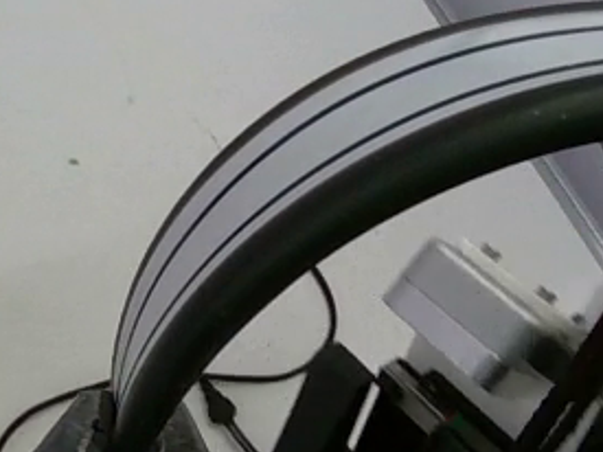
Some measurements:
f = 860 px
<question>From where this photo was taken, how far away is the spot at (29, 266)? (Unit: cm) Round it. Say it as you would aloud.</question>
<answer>Fifty-three centimetres.</answer>
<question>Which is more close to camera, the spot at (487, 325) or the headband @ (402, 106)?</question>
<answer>The headband @ (402, 106).</answer>
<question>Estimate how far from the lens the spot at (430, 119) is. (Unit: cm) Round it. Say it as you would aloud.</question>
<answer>Eleven centimetres.</answer>
